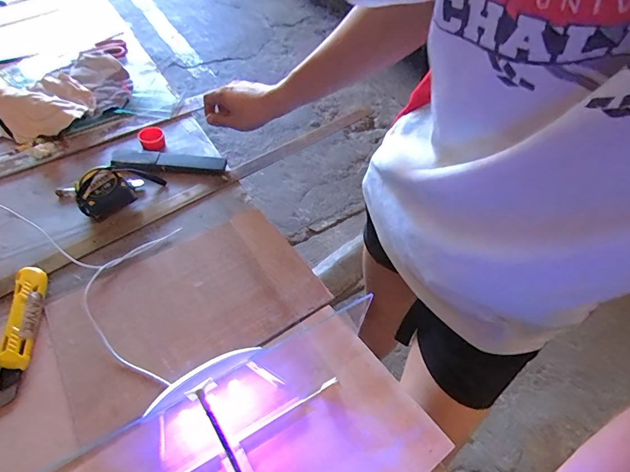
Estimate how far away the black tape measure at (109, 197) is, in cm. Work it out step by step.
Edges: (78, 208), (126, 179)
Real size ≈ 8.0 cm
Apparent size = √((126 - 78)² + (208 - 179)²) = 56 px
Focal length ≈ 390 px
Distance = focal length · real size / apparent size = 390 · 8.0 / 56 = 55.7 cm
